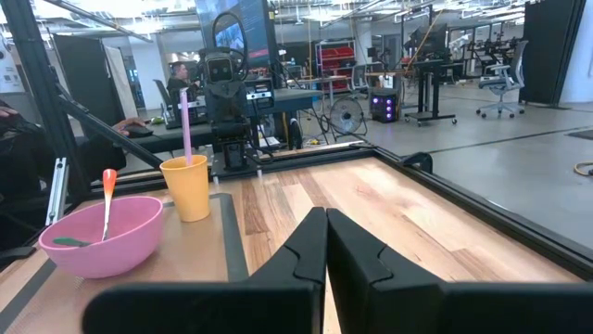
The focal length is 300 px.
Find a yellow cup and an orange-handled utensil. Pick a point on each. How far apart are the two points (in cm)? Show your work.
Yellow cup: pixel (186, 177), depth ≈ 49.9 cm
Orange-handled utensil: pixel (109, 174), depth ≈ 48.6 cm
Gap across the image ≈ 12.2 cm
Depth gap = 49.9 − 48.6 = 1.3 cm
Distance = √(gap across the image² + depth gap²) = √(12.2² + 1.3²) = 12.3 cm
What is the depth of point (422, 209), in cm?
49.7
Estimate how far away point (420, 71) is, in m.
4.582
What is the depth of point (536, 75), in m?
4.673
